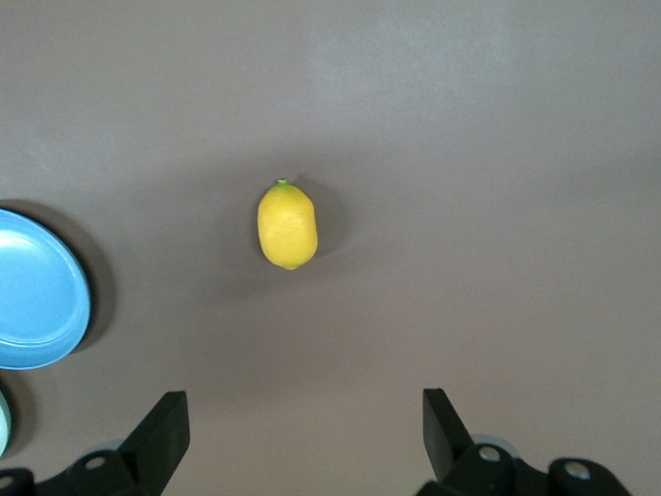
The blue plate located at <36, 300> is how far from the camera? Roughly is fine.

47 centimeters.

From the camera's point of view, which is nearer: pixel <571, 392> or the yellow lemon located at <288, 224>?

The yellow lemon located at <288, 224>.

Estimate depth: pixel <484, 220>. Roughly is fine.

44 centimeters.

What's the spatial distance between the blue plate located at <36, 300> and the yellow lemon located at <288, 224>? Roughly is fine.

33 centimeters.

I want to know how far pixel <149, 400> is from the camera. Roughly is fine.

52 centimeters.

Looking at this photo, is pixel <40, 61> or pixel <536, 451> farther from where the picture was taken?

Pixel <536, 451>.

